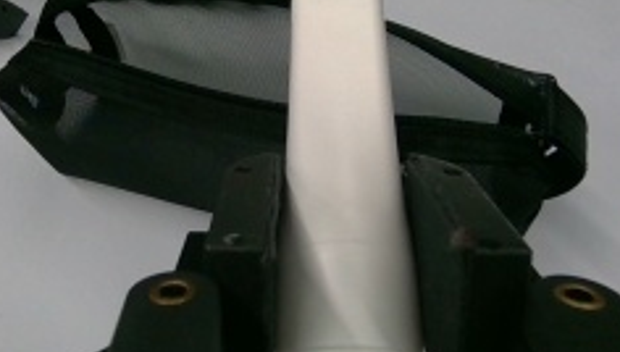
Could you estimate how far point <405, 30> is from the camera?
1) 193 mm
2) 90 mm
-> 1
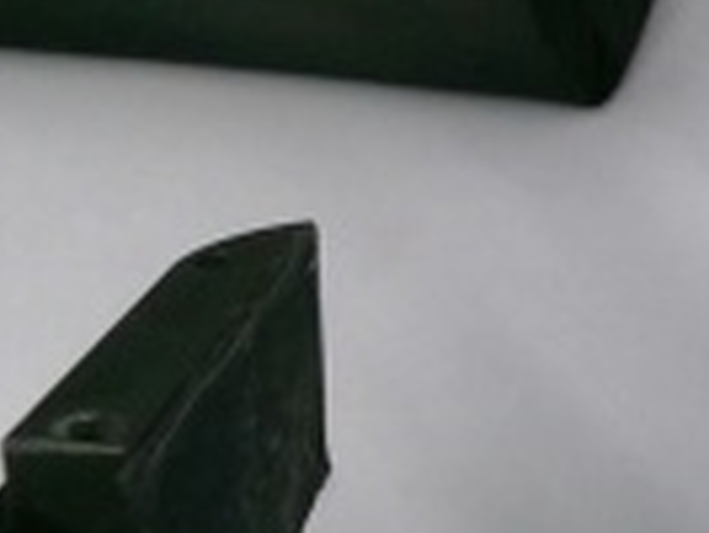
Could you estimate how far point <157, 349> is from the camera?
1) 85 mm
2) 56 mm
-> 1
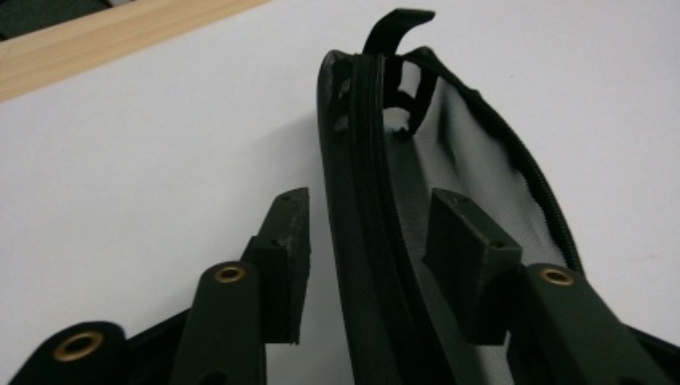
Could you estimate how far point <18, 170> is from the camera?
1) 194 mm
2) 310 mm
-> 1
